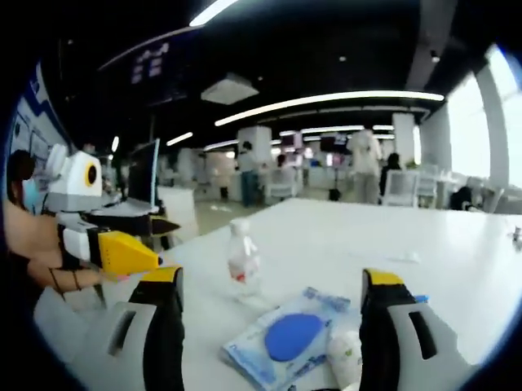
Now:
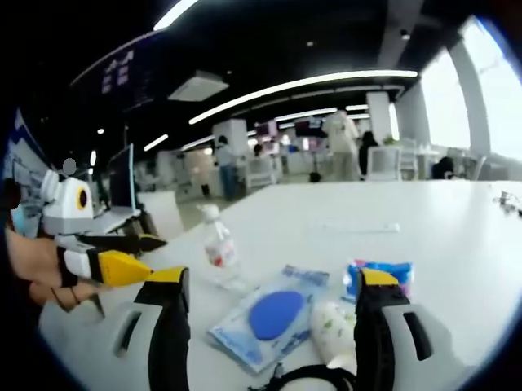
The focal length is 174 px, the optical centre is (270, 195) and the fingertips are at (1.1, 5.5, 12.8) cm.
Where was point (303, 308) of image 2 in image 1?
[321, 332]
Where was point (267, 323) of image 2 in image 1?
[284, 344]
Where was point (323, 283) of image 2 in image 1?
[343, 309]
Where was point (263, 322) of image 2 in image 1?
[279, 343]
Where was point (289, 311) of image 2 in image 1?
[306, 334]
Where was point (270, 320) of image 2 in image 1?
[286, 341]
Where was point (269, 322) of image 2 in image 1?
[285, 344]
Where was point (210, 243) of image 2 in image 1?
[234, 258]
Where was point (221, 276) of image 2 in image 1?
[240, 290]
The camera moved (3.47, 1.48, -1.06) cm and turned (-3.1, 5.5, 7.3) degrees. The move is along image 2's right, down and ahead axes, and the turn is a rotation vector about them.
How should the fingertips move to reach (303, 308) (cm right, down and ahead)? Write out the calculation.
Same point in image 1: (321, 332)
Lens distortion: too large to triangulate
Depth ≈ 23.6 cm
Right of the camera ≈ 5.5 cm
Down from the camera ≈ 18.6 cm
Offset = (right, down, depth) - fingertips = (5.5, 18.6, 23.6) - (1.1, 5.5, 12.8) = (4.4, 13.1, 10.8) cm
Between the fingers? no
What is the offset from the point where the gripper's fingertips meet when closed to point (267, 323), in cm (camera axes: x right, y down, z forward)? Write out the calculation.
Same point in image 1: (284, 344)
Lens distortion: too large to triangulate
Depth ≈ 21.3 cm
Right of the camera ≈ -0.3 cm
Down from the camera ≈ 19.9 cm
Offset = (right, down, depth) - fingertips = (-0.3, 19.9, 21.3) - (1.1, 5.5, 12.8) = (-1.4, 14.4, 8.5) cm
Between the fingers? no
